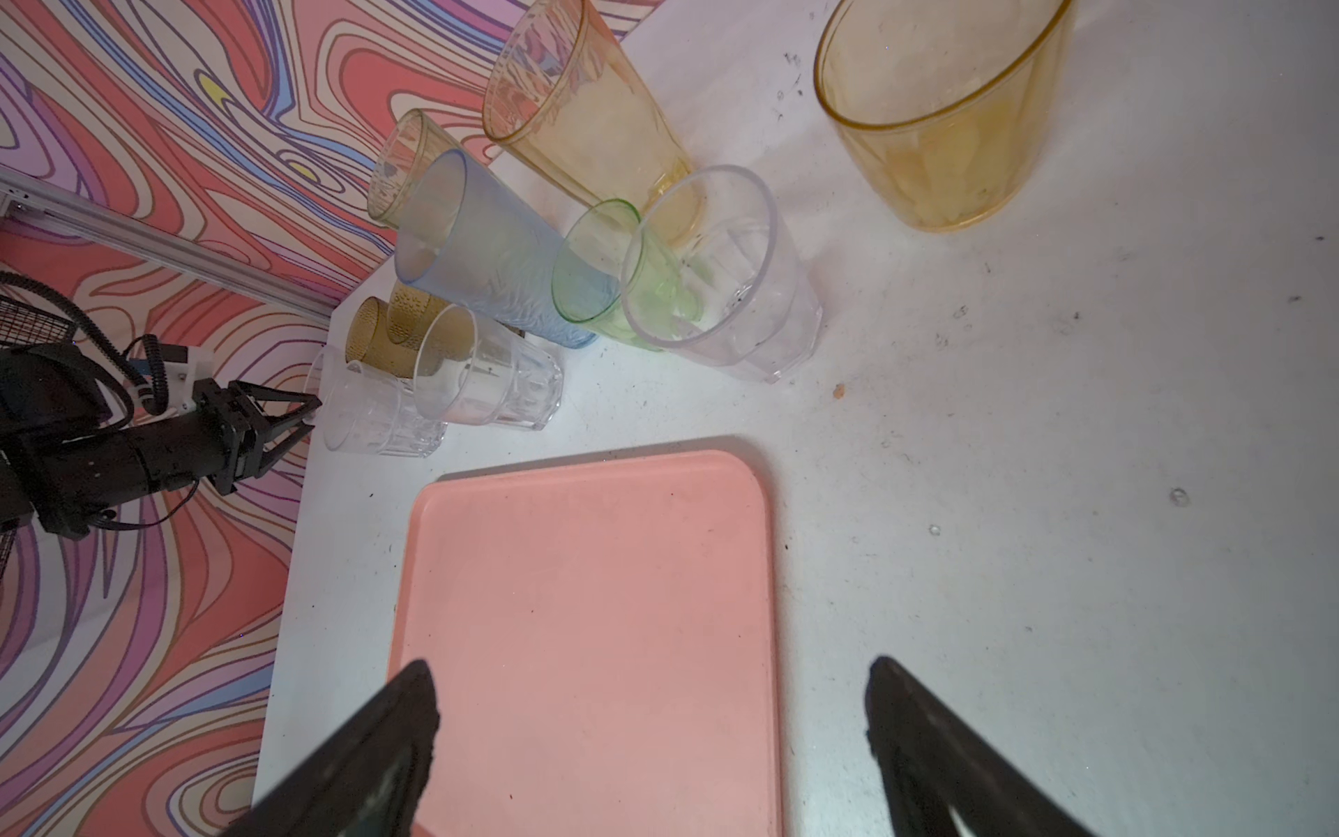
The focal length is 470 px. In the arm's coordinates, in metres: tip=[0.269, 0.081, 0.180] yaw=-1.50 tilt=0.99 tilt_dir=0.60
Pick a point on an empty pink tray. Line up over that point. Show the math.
Empty pink tray: pixel (586, 579)
Spot straight below the gripper: (855, 629)
Gap right in the picture ≈ -0.174 m
Gap up in the picture ≈ 0.024 m
Picture right, in the arm's axes = (cos(yaw), sin(yaw)) = (cos(-1.50), sin(-1.50)) = (0.071, -0.997)
Picture up, in the arm's axes = (-sin(yaw), cos(yaw)) = (0.997, 0.071)
Move = gap right * picture right + gap up * picture up = -0.174 * (0.071, -0.997) + 0.024 * (0.997, 0.071) = (0.012, 0.175) m
Target = tip + move = (0.269, 0.081) + (0.012, 0.175) = (0.281, 0.256) m
Distance to move = sqrt(0.012^2 + 0.175^2) = 0.175 m
Lined up to begin with (within 0.02 m)? 0.175 >= 0.02, so no
